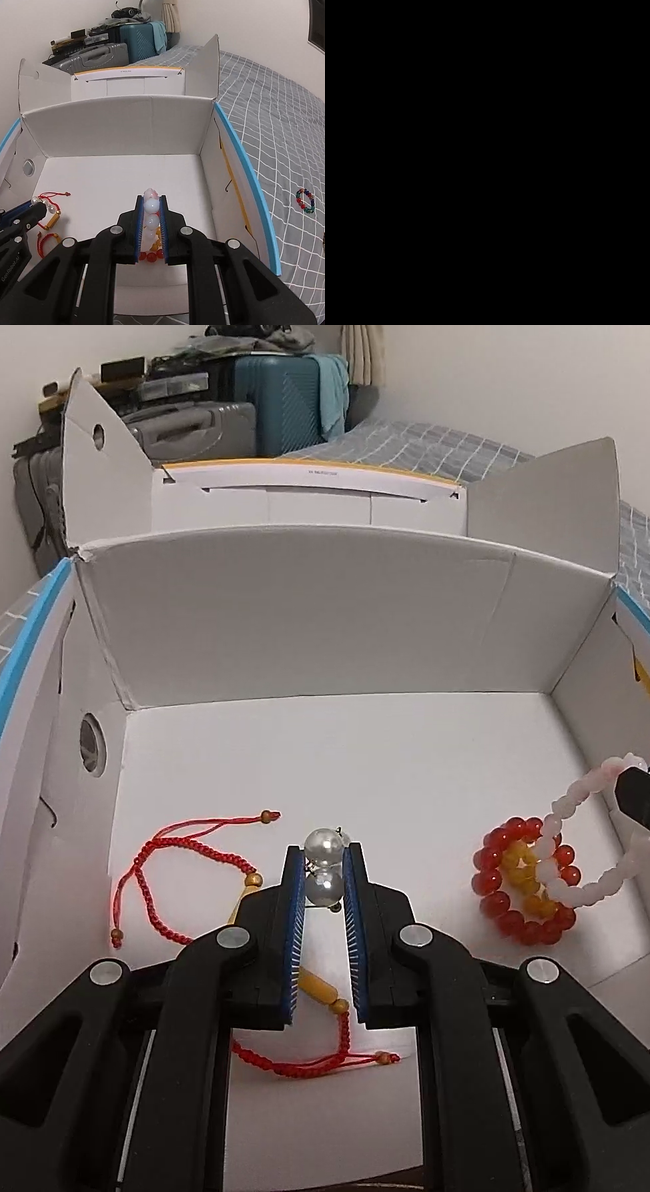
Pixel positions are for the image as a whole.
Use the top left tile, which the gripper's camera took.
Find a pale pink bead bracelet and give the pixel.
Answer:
(150, 215)

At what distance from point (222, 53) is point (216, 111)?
98.3cm

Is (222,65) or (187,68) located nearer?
(187,68)

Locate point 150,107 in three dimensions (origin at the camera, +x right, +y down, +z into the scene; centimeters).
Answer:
(-1.7, -7.8, 21.0)

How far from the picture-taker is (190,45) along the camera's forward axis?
3.013ft

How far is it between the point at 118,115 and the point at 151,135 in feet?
0.211

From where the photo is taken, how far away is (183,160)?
0.928ft

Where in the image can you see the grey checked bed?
[286,130]

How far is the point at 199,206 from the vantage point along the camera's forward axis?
22.9cm

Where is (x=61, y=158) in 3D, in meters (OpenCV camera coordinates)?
(-0.208, -0.009, 0.272)

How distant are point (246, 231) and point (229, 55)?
43.51 inches

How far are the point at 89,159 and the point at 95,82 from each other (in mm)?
253

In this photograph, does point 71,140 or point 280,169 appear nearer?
point 71,140

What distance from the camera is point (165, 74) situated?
0.388 m

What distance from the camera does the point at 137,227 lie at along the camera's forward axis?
0.076 metres

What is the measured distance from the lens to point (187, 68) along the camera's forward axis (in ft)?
1.203

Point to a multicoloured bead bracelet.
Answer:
(305, 201)

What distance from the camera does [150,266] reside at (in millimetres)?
170

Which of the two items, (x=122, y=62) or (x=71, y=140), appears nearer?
(x=71, y=140)

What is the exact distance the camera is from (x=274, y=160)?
0.296m
